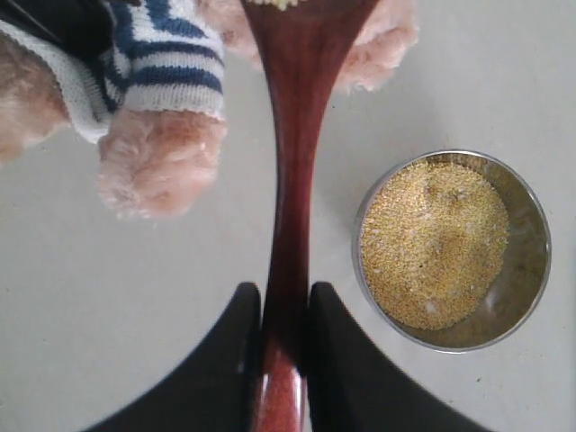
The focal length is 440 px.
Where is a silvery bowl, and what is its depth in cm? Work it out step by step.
Position in the image: (531, 288)
Edges: (359, 284), (546, 217)
Span in the image = sqrt((546 - 359)**2 + (284 - 217)**2) = 199 px
Real span ~ 13.9 cm
Depth = focal length * real span / span in the image = 440 * 13.9 / 199 = 30.7 cm
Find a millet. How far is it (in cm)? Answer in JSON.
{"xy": [436, 238], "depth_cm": 33.2}
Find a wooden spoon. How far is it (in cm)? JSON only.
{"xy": [292, 162], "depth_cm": 11.1}
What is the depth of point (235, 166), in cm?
35.3
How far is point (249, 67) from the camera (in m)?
0.358
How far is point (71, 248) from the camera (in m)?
0.336
